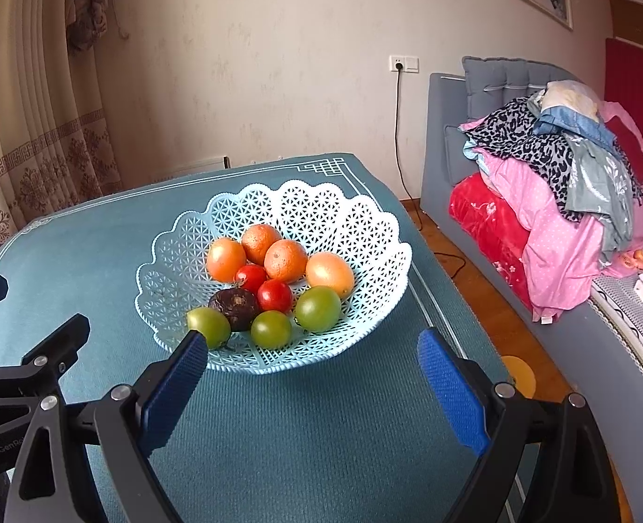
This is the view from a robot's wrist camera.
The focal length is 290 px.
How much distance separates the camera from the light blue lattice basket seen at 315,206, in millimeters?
Depth: 294 mm.
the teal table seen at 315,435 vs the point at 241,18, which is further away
the point at 241,18
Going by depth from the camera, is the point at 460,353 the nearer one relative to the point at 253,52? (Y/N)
Y
